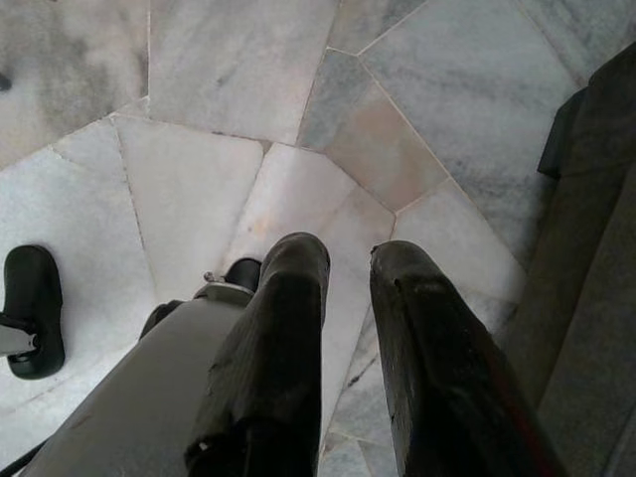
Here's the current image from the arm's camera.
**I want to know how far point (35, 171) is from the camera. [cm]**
~59.5 centimeters.

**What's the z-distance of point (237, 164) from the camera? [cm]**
~62.5 centimeters.

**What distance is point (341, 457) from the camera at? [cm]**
~66.0 centimeters.

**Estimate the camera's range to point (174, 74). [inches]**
~24.1 inches.

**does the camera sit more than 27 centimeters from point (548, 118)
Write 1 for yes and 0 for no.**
1

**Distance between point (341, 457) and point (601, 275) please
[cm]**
~48.6 centimeters.

